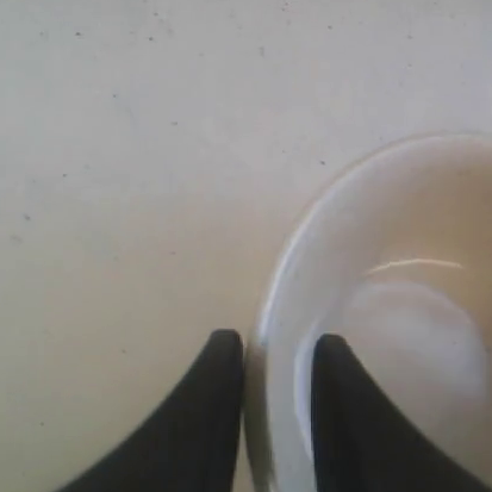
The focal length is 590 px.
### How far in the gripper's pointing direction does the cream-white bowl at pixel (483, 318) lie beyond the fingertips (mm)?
50

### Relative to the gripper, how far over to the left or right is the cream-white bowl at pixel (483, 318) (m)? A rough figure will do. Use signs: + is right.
+0.06

